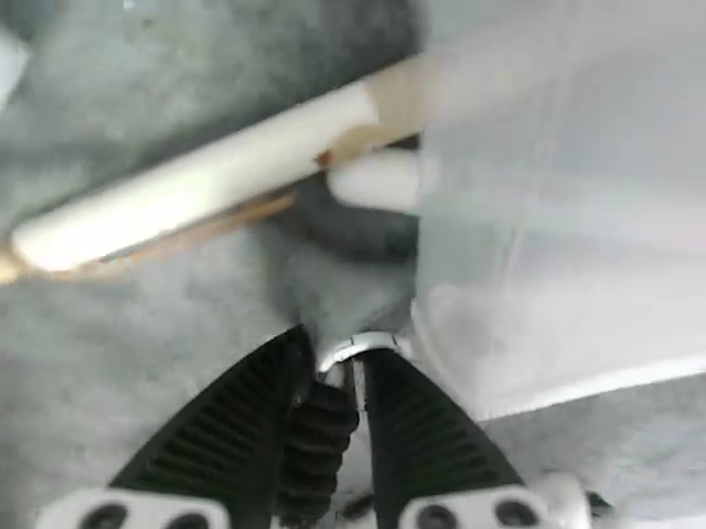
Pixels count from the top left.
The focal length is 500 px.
What's the spatial distance between the translucent pouch at (552, 198) and the point at (416, 44) (mm)? No need to be exact. Digits only. 48
Is the distance from the camera to the pen at (200, 177) smaller than the distance from the camera to the point at (533, 315)? yes
Is the translucent pouch at (552, 198) nearer than 170 mm to the camera or not? yes
Work out how far the point at (445, 231) is from the camera's viewpoint. Answer in mm. No need to be exact. Digits only. 112
what is distance between the point at (238, 472) and the pen at (200, 177)
Answer in mm. No need to be exact. Digits only. 52
Please tell me the depth of the point at (416, 44) as seen from the camera. Answer in mm. No need to be exact. Digits only. 84
Report the depth value at the point at (238, 472). Answer in mm. No need to be exact. Digits only. 86
